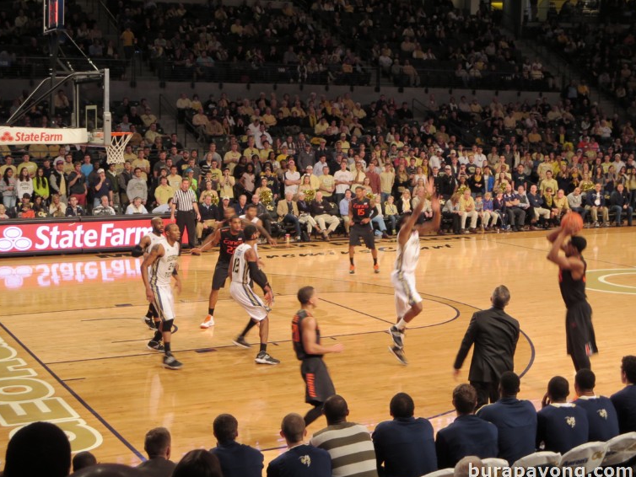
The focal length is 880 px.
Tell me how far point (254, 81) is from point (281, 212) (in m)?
7.99

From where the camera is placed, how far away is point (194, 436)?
816 centimetres

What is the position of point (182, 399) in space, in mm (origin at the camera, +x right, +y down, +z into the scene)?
(-1440, 1710, 9320)

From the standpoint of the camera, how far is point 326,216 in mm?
22486

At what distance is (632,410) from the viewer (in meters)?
6.76

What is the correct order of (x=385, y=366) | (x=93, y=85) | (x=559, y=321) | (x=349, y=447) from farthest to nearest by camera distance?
1. (x=93, y=85)
2. (x=559, y=321)
3. (x=385, y=366)
4. (x=349, y=447)

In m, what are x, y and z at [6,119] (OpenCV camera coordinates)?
(-8.08, -3.09, 22.68)

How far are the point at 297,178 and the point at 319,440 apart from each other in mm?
16843

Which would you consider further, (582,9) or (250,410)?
(582,9)

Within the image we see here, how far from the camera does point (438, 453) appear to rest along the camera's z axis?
6.34 m

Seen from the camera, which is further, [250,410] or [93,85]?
[93,85]

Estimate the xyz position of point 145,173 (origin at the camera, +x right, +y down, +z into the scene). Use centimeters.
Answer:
(-411, -156, 2089)

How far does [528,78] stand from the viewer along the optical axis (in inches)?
1322

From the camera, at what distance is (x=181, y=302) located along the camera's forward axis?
47.6 ft

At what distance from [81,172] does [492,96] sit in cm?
1735

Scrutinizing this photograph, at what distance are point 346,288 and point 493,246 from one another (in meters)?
6.84

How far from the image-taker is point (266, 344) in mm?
10847

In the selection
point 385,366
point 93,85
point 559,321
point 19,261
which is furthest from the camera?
point 93,85

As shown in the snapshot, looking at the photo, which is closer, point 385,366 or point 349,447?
point 349,447

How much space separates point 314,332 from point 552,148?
77.4 feet

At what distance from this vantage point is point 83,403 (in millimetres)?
9057

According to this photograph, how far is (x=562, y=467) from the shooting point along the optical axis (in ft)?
18.3

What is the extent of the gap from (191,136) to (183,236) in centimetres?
652
